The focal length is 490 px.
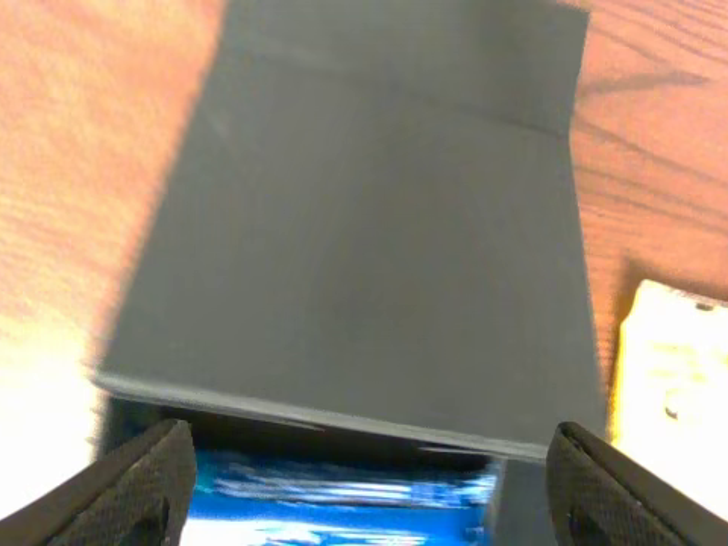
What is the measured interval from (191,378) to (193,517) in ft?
0.25

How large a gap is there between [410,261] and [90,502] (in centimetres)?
16.3

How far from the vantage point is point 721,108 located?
30.6cm

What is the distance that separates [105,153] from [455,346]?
7.49 inches

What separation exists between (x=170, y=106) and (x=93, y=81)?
0.04m

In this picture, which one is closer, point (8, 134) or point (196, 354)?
point (196, 354)

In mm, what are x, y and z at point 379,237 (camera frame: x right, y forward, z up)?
(7, 215, 16)

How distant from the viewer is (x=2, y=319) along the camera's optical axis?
0.757 ft

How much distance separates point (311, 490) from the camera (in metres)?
0.22

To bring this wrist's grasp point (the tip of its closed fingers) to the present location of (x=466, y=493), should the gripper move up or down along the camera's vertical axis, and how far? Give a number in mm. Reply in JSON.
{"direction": "down", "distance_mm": 72}

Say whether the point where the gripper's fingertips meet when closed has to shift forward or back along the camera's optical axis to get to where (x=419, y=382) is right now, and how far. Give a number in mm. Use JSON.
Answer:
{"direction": "forward", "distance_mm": 93}

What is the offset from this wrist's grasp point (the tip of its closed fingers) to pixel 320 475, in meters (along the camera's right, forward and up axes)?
(-0.019, 0.125, -0.057)

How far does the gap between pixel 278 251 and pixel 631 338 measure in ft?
0.65

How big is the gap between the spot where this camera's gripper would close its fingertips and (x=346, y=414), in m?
0.08

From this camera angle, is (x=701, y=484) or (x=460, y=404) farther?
(x=701, y=484)

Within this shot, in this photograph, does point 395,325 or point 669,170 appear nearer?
point 395,325

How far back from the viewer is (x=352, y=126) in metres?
0.24

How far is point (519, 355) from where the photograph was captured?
0.21 meters

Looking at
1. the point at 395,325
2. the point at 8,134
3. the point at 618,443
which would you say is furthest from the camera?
the point at 618,443

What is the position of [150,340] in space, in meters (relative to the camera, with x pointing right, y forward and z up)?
(-0.073, 0.169, -0.023)

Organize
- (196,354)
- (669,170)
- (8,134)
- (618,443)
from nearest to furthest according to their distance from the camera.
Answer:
(196,354)
(8,134)
(618,443)
(669,170)

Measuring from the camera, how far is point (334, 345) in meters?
0.19

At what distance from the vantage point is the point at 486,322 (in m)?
0.21

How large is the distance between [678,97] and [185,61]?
28.9 cm

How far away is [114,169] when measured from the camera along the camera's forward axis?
241 millimetres

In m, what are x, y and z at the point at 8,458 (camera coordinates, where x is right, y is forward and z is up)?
(-0.168, 0.230, -0.088)

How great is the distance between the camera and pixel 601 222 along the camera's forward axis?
0.947 ft
